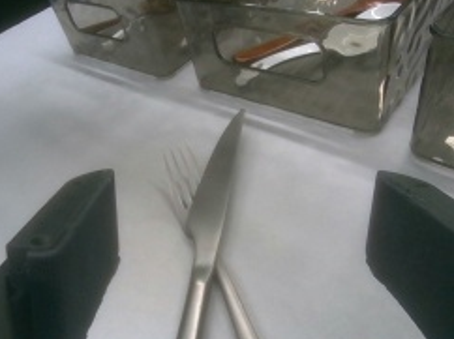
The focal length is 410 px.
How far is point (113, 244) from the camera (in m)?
0.097
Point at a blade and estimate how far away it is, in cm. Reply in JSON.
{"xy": [211, 201], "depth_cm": 23.0}
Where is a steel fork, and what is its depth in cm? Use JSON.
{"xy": [182, 169], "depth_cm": 26.9}
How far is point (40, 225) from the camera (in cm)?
7.4
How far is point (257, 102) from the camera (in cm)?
29.9
